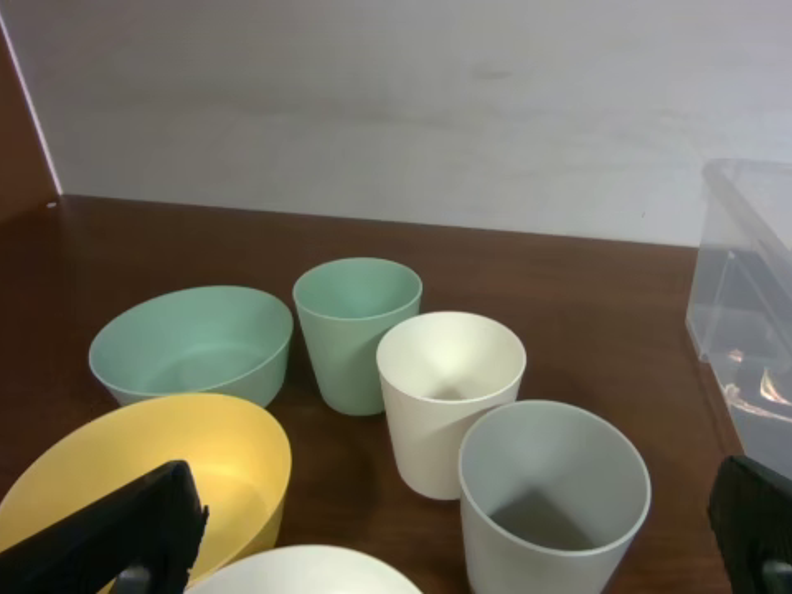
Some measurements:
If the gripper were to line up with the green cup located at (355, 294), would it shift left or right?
Left.
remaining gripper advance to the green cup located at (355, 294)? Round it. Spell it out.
Twenty-six centimetres.
